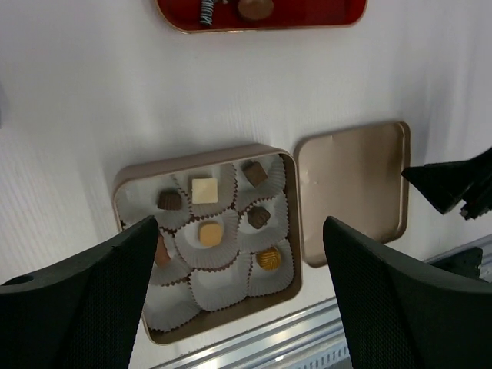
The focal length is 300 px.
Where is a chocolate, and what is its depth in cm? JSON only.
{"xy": [210, 234], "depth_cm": 34.9}
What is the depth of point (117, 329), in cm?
10.0
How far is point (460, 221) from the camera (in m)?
0.537
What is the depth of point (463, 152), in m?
0.495
